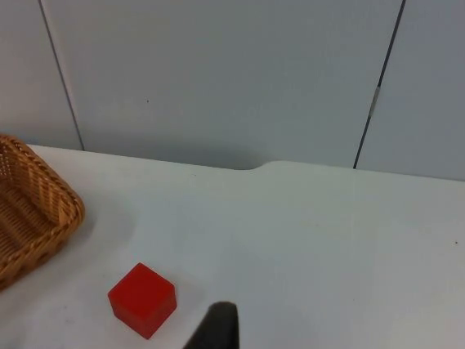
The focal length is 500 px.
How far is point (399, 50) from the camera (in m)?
0.554
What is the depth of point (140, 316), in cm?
49.6
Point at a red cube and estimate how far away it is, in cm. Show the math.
Location: (142, 298)
Opposite edges: (121, 279), (165, 319)
Size in the image = √((165 − 121)² + (319 − 279)²) = 59 px
Actual size ≈ 6.5 cm
Distance = focal length × actual size / size in the image = 500 × 6.5 / 59 = 55.1 cm
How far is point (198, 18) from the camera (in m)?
0.556
